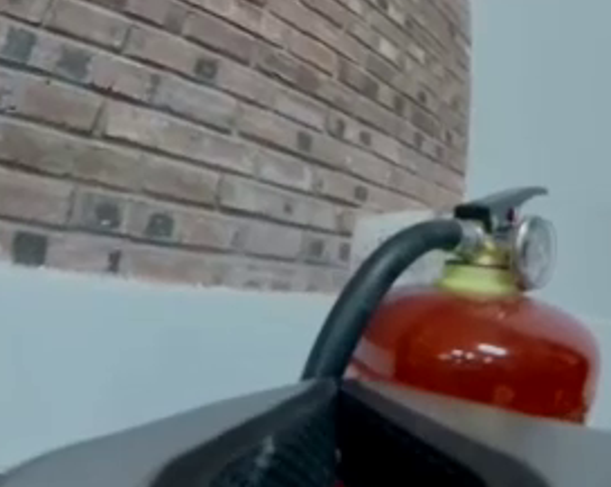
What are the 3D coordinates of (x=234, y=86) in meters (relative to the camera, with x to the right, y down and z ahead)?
(-0.109, -0.237, 0.474)

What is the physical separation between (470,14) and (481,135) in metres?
0.44

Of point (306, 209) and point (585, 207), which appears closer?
point (306, 209)

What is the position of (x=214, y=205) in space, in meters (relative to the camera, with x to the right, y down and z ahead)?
(-0.131, -0.054, 0.477)

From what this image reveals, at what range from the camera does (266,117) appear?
1.680ft

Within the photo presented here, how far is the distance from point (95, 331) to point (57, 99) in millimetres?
285

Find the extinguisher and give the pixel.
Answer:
[488, 353]

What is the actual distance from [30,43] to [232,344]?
48.3 cm

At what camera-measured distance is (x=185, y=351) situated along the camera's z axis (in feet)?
1.46

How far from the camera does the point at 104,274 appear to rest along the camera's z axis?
395 mm

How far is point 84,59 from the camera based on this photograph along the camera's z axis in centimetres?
34.8

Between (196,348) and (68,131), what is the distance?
0.33 m

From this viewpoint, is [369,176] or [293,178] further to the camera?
[369,176]

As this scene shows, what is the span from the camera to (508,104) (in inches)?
31.72

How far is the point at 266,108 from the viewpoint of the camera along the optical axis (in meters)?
0.51

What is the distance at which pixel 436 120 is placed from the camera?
31.09 inches

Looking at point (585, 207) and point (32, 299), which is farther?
point (585, 207)

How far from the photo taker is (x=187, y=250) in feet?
1.51
